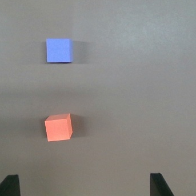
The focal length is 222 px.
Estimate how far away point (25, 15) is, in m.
0.613
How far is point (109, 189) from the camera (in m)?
0.712
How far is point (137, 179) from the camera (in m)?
0.703
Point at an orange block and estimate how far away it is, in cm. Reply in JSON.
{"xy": [57, 128], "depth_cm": 60.8}
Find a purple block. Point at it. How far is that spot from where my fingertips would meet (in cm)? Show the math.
Where the fingertips would meet: at (85, 177), depth ~ 16.4 cm
Purple block: at (57, 50), depth ~ 56.7 cm
Forward = object depth - fingertip depth = 56.7 - 16.4 = 40.3 cm
Right of the fingertips ~ -9.6 cm
Down from the fingertips ~ -17.9 cm
Straight-line distance = sqrt(forward**2 + right**2 + down**2) = sqrt(40.3**2 + (-9.6)**2 + (-17.9)**2) = 45.1 cm
